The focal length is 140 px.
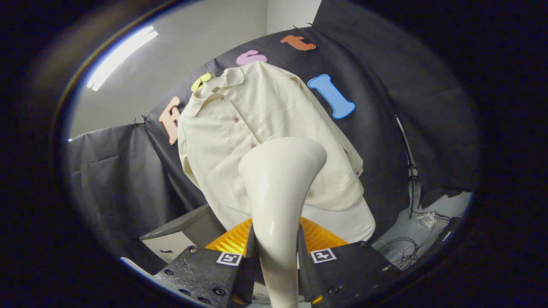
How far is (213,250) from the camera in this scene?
0.063 metres

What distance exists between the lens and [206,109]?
353 millimetres

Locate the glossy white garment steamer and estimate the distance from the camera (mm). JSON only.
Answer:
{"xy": [278, 184], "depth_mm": 117}

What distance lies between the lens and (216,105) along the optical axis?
0.347 m

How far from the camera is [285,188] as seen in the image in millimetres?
115

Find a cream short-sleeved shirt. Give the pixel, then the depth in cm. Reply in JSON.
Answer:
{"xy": [239, 141], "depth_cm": 33.3}

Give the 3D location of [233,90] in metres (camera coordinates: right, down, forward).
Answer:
(-0.124, -0.227, 0.342)

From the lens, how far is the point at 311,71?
1.992 feet

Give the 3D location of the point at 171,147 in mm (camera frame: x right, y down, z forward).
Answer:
(-690, -89, 725)

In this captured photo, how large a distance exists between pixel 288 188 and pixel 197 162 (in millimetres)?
341

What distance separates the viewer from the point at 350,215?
0.251 metres

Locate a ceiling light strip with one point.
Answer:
(122, 55)

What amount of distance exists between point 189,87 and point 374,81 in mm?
1186

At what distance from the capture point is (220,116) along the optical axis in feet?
1.128

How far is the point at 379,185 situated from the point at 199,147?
829mm

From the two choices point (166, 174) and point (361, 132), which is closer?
point (361, 132)

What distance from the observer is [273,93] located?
1.062 ft

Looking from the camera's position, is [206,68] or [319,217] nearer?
[319,217]

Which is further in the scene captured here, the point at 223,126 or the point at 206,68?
the point at 206,68

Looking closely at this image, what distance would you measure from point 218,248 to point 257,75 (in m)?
0.446
